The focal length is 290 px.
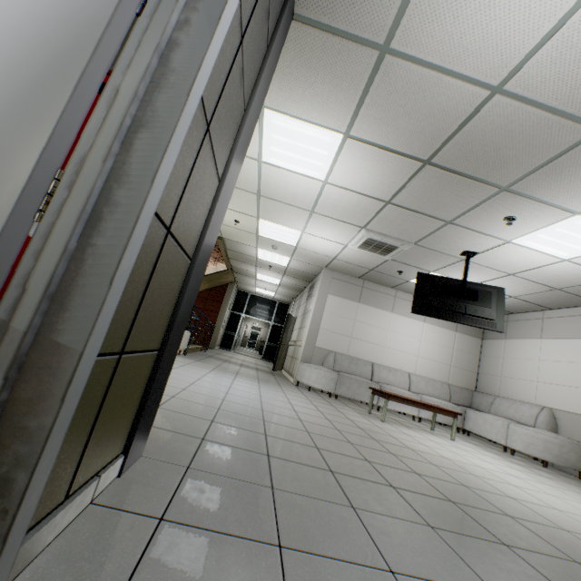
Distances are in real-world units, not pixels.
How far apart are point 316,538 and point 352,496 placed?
2.15 ft

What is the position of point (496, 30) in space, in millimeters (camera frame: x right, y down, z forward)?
(1446, -1829, 2043)

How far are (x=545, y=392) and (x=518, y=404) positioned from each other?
585 mm

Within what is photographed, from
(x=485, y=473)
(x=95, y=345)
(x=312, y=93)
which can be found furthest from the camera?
(x=485, y=473)

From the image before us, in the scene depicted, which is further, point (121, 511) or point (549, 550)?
point (549, 550)

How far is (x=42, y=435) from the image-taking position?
0.74 meters

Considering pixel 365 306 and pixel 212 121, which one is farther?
pixel 365 306

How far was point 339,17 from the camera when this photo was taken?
2.22 meters

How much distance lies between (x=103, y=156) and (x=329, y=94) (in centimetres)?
273

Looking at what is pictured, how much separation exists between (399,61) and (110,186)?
104 inches

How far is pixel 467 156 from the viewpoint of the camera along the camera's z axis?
3162 mm

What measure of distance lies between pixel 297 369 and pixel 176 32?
7.44 metres

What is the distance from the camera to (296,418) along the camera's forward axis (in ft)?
12.0

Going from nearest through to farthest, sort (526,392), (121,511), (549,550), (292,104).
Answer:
(121,511) < (549,550) < (292,104) < (526,392)

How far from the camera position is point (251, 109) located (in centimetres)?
184

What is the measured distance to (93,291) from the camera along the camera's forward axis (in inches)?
32.0

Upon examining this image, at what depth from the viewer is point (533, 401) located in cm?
654

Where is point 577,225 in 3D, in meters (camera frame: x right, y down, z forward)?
(3.71, -0.84, 3.75)

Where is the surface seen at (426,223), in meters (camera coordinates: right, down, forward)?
(2.18, -1.07, 4.66)

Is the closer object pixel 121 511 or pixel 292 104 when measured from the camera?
pixel 121 511

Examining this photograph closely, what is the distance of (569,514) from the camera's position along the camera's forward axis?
9.30 ft

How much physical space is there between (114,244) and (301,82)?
9.26 feet

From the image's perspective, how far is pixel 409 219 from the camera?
15.3 ft
